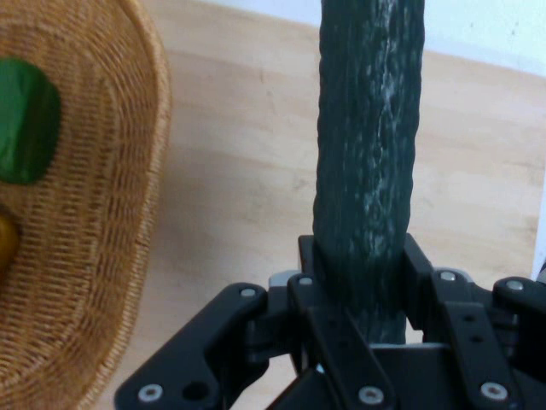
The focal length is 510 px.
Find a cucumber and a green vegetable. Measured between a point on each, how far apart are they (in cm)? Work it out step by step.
Cucumber: at (368, 162), depth ≈ 16.3 cm
Green vegetable: at (26, 120), depth ≈ 33.2 cm
Gap across the image ≈ 19.2 cm
Depth gap = 33.2 − 16.3 = 16.9 cm
Straight-line distance = √(gap across the image² + depth gap²) = √(19.2² + 16.9²) = 25.6 cm
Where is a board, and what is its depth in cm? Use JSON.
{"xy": [239, 188], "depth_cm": 39.4}
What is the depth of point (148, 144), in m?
0.33
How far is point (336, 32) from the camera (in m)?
0.16
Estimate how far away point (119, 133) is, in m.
0.39
